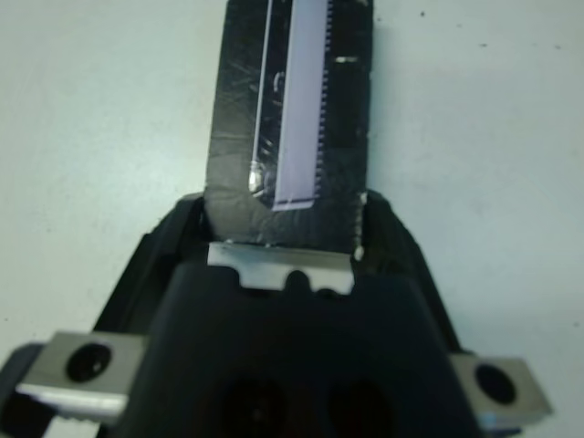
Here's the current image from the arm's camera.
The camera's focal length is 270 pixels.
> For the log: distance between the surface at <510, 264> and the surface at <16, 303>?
Roughly 20.5 cm
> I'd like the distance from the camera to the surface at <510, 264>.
Roughly 10.6 cm
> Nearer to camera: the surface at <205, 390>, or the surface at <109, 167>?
The surface at <205, 390>
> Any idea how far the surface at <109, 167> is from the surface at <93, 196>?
Roughly 1.4 cm
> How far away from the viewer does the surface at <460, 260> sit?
Roughly 10.7 cm
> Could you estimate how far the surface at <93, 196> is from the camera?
Roughly 11.7 cm
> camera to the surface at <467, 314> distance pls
Roughly 10.4 cm
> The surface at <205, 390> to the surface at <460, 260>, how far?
Roughly 10.8 cm
